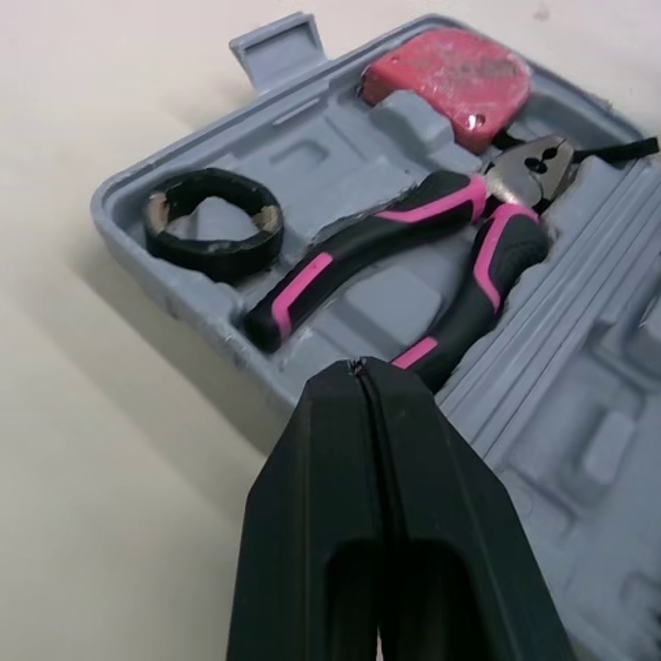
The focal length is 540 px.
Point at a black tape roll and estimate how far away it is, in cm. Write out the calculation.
Position in the image: (223, 260)
Edges: (150, 196), (279, 249)
Apparent span = sqrt((279 - 150)^2 + (249 - 196)^2) = 139 px
Physical span: about 4.4 cm
Depth = focal length * physical span / apparent span = 540 * 4.4 / 139 = 17.1 cm
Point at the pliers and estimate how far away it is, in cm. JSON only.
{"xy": [529, 175], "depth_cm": 20.3}
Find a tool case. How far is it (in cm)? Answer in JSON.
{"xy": [599, 398], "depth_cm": 15.7}
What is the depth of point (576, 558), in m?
0.131
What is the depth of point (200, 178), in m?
0.175
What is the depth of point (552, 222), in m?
0.191
